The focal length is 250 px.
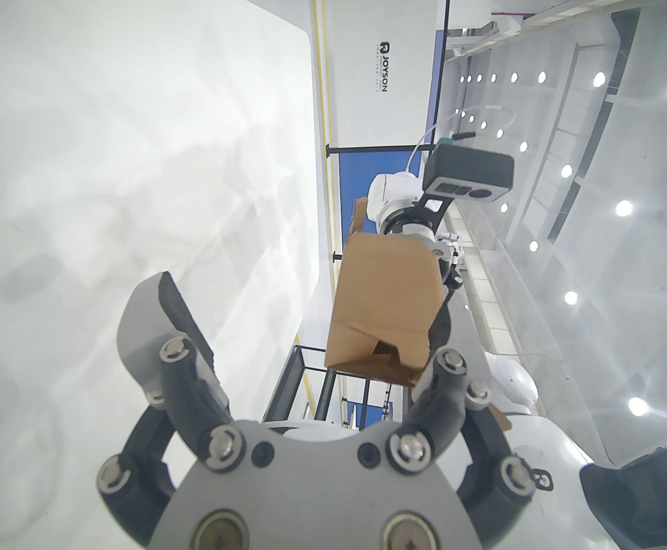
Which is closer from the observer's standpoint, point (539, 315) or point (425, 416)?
point (425, 416)

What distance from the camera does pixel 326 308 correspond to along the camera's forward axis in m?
3.656

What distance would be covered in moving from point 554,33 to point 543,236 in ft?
11.987

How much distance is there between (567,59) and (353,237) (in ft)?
21.531

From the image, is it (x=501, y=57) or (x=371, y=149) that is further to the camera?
(x=501, y=57)

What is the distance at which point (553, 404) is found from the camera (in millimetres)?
3867

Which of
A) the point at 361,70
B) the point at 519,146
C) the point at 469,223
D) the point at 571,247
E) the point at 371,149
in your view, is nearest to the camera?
the point at 361,70

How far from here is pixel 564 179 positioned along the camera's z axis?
3991 mm

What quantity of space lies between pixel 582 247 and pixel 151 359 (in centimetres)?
556.0

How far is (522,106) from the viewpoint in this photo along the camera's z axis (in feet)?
15.704

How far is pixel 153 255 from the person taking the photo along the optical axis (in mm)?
198

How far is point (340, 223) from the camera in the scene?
350.7cm

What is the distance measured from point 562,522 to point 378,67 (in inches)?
123.76

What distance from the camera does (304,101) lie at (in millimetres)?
481

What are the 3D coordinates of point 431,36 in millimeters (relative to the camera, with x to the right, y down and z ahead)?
(1000, -2158, 2054)

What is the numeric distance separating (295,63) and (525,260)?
603.3cm

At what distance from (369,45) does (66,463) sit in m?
3.195

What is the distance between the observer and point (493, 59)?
550.6cm

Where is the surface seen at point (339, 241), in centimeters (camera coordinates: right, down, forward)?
(30.2, -56.1, 369.6)

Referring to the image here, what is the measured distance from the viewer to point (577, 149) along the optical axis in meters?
3.711

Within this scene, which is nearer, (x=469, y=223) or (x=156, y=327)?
(x=156, y=327)

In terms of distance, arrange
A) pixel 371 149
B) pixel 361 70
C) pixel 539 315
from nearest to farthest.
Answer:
1. pixel 361 70
2. pixel 371 149
3. pixel 539 315

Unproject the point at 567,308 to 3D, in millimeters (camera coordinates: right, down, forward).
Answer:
(4086, 470, 3857)
